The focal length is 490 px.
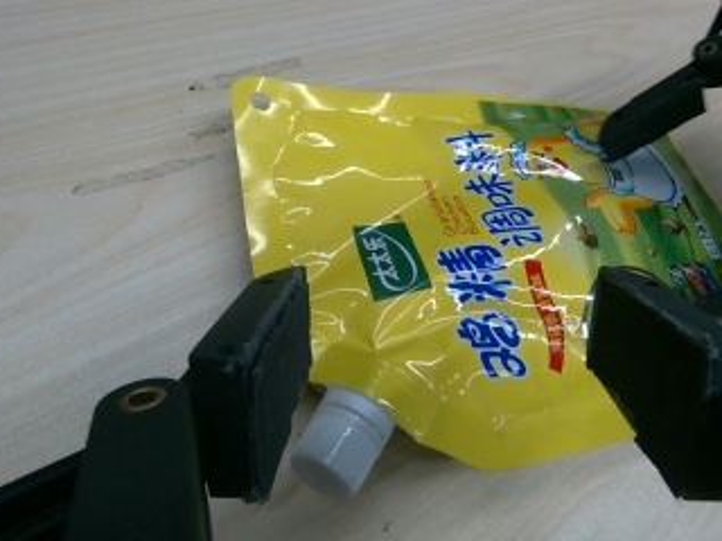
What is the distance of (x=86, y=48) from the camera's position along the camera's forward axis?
0.206 m

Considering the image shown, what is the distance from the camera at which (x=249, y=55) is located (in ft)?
0.720

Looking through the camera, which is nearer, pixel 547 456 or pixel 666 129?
pixel 547 456

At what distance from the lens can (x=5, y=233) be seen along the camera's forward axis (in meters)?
0.166

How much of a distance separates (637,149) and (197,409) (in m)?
0.192

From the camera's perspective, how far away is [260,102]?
7.45 inches

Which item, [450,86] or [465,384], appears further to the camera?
[450,86]

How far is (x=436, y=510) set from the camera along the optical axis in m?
0.144

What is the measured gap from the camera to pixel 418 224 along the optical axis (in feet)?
0.549

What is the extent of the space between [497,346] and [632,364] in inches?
2.61

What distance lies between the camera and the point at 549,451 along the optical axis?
14.2 cm

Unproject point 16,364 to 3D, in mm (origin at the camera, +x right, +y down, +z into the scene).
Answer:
(-98, 27, 149)

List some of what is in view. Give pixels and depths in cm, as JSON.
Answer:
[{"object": "white screw cap", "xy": [339, 442], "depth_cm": 12.8}, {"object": "pouch", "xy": [461, 246], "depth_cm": 16.1}]

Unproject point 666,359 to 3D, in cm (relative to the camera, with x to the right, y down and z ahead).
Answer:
(4.8, 1.4, 7.2)

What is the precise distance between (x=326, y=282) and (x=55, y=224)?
9.3cm

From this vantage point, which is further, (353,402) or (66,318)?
(66,318)

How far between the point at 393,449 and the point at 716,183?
8.41 inches

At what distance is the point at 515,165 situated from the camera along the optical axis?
0.184 metres
